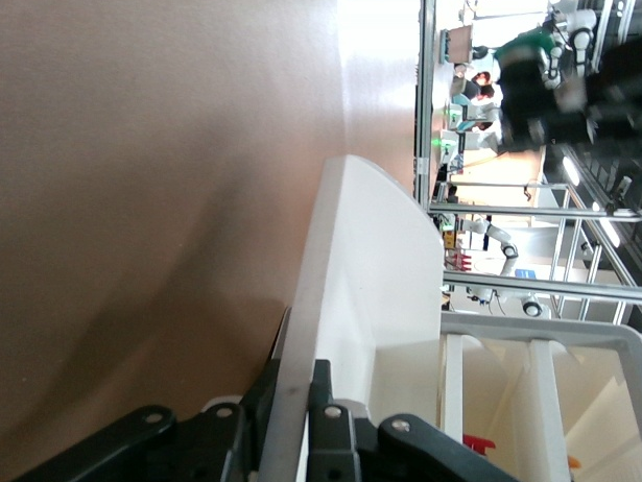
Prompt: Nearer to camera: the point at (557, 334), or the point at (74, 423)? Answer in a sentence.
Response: Between the point at (557, 334) and the point at (74, 423), the lens is nearest to the point at (74, 423).

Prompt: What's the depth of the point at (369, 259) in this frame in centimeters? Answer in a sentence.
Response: The depth of the point at (369, 259) is 30.6 cm.

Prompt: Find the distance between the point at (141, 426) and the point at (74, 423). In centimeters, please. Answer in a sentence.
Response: The point at (141, 426) and the point at (74, 423) sit about 8.6 cm from each other.

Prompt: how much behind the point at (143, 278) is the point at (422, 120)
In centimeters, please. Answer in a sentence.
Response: The distance from the camera to the point at (422, 120) minus the distance to the point at (143, 278) comes out to 158.1 cm.

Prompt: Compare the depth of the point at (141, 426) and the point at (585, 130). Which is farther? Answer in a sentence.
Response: In this photo, of the point at (141, 426) and the point at (585, 130), the more distant one is the point at (585, 130).

